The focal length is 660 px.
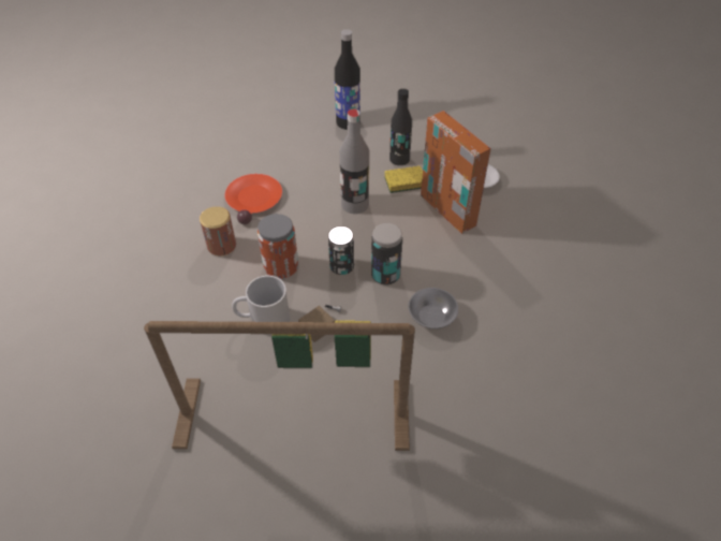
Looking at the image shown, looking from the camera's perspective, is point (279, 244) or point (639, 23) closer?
point (279, 244)

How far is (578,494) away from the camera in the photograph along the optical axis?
4.210 ft

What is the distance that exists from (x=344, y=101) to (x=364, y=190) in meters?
0.356

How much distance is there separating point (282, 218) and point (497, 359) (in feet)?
1.944

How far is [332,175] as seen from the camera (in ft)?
6.166

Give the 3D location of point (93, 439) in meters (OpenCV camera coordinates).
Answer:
(-0.544, 0.345, 1.366)

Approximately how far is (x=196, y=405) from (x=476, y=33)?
1.665 metres

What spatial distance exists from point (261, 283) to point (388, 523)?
23.26 inches

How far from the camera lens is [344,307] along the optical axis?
1.579 meters

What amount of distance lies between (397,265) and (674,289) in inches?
27.12

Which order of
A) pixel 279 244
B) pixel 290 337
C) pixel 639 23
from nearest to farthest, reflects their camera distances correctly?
pixel 290 337, pixel 279 244, pixel 639 23

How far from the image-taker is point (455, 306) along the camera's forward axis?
1.541 meters

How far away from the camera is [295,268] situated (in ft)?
5.361

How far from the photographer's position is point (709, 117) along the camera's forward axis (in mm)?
2051

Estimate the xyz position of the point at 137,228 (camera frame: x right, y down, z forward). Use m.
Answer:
(-0.582, -0.111, 1.749)

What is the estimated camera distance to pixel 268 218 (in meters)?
1.562

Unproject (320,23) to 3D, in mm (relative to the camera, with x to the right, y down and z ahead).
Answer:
(-146, -898, 2407)

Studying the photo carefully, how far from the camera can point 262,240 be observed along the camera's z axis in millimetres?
1542

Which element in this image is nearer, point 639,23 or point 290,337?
point 290,337

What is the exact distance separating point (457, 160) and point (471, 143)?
0.057m

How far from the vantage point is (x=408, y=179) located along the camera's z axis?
182.8 cm

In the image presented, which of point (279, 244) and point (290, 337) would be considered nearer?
point (290, 337)

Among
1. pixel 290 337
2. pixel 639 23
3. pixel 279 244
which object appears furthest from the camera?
pixel 639 23
